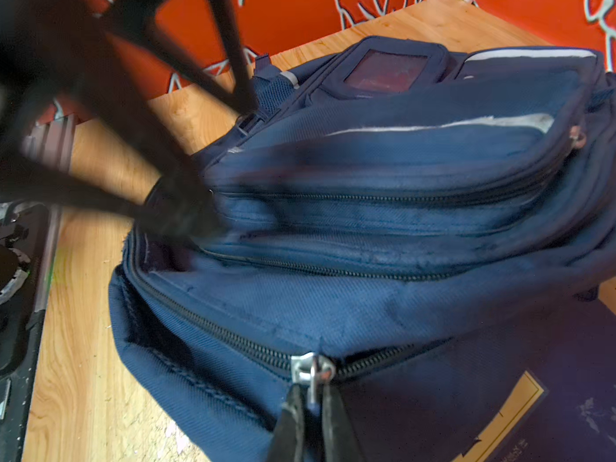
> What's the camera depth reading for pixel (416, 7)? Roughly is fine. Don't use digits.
fifty-five centimetres
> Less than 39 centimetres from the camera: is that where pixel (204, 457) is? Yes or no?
yes
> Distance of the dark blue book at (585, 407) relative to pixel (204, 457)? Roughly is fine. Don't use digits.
twenty-five centimetres
